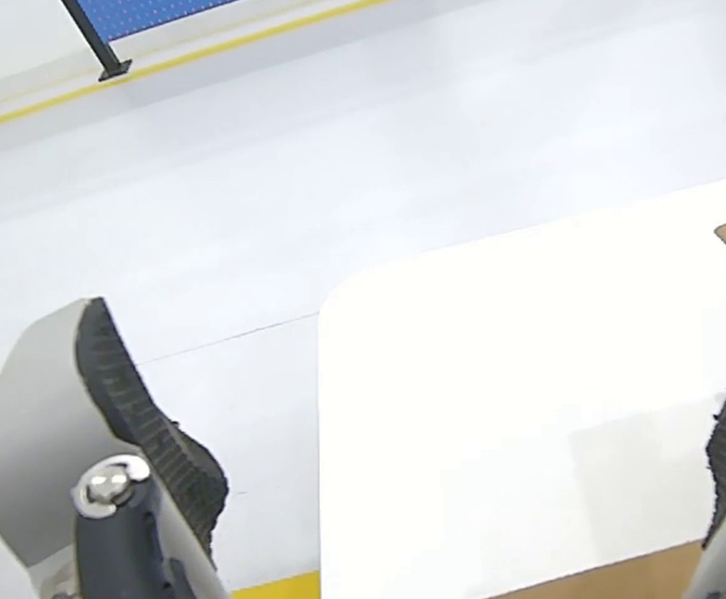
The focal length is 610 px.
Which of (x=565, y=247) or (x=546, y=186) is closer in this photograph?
(x=565, y=247)

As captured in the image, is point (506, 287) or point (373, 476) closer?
point (373, 476)

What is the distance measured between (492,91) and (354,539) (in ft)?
5.616

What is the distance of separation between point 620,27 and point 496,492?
199.7cm

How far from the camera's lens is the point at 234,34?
263.9 cm

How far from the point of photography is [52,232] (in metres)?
1.967

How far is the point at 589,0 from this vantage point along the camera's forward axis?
2.049m

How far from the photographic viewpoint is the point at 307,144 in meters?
1.896

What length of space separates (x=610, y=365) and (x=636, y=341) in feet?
0.083

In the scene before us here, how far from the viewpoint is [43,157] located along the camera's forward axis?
2.328 meters

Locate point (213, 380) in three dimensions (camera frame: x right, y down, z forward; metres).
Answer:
(-0.328, 0.180, 1.372)

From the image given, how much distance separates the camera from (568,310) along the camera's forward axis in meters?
0.396

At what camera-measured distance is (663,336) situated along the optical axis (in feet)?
1.184

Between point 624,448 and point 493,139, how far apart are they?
1442 millimetres

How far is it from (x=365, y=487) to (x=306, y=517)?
80.5 cm

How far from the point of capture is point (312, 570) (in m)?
1.034

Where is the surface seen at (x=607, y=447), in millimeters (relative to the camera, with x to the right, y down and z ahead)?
(137, 83, 323)

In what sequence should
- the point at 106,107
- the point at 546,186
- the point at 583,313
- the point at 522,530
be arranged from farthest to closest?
the point at 106,107, the point at 546,186, the point at 583,313, the point at 522,530

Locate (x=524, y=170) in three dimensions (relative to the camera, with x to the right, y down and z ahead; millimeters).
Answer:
(413, -331, 1524)

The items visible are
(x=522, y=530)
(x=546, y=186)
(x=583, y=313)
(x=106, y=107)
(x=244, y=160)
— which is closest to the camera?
(x=522, y=530)

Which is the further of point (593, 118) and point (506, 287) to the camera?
point (593, 118)

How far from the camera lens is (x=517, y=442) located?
13.46 inches

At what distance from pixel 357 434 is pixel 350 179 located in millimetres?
1398
